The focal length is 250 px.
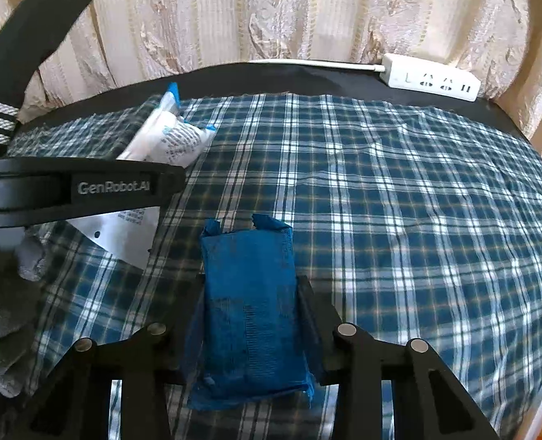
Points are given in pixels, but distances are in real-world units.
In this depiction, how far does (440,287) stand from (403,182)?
87 millimetres

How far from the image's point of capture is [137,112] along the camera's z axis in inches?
9.76

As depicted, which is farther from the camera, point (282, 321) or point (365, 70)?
point (365, 70)

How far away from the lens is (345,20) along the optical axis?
0.248m

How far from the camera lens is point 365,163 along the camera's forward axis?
0.621 feet

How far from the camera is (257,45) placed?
0.950 ft

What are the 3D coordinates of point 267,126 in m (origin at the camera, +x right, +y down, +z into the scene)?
(-0.002, -0.089, 0.226)

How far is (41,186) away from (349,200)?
6.64 inches

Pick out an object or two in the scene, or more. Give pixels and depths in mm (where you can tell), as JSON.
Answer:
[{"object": "dark blue packet", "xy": [250, 307], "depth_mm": 98}, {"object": "white power strip", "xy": [430, 78], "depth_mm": 264}, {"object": "cream patterned curtain", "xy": [291, 0]}, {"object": "white packet", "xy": [176, 139], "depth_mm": 160}, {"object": "plaid cloth", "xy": [393, 204], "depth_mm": 164}]

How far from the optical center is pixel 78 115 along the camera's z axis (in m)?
0.299

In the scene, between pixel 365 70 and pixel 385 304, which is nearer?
pixel 385 304

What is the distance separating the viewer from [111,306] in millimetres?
126

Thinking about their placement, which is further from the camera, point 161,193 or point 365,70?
point 365,70

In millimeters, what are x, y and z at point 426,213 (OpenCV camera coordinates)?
(114, -4, 158)

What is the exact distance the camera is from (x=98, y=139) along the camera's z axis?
9.55 inches

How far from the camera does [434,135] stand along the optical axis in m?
0.216

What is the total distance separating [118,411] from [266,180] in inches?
7.12

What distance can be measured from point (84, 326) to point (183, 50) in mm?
370
